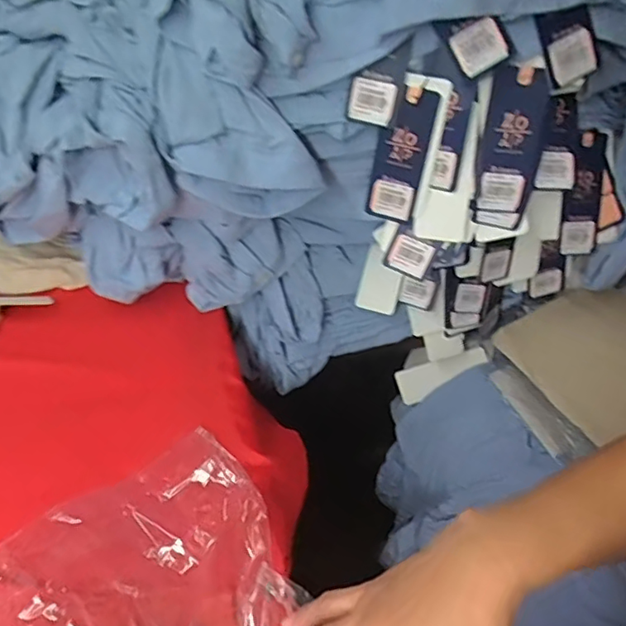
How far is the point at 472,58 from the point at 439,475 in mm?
464

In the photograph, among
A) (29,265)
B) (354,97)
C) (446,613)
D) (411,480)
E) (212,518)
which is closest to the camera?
(446,613)

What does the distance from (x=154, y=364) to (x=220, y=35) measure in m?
0.293

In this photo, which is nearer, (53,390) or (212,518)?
(212,518)

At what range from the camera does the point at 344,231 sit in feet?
1.955

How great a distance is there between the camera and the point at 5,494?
443 millimetres

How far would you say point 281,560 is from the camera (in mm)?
415

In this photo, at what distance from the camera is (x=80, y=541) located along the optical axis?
37.7 centimetres

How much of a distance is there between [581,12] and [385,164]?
0.600ft

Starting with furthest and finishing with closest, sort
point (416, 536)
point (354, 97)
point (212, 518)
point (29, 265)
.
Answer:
1. point (416, 536)
2. point (29, 265)
3. point (354, 97)
4. point (212, 518)

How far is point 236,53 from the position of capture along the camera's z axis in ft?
1.325

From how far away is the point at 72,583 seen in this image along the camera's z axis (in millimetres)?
352

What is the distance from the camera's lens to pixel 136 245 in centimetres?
50.3

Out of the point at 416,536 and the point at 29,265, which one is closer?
the point at 29,265

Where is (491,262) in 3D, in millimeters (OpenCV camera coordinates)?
(182, -52, 555)

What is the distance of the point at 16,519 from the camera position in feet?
1.416

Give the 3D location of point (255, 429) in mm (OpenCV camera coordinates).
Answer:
(-52, 104, 492)

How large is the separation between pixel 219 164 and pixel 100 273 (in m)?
0.167

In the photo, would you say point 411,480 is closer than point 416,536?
No

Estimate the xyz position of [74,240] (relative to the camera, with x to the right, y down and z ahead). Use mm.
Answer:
(-224, -69, 515)

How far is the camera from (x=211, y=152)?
0.438 meters

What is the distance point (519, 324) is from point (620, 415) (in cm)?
14.4

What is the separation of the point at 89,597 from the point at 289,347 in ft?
1.087
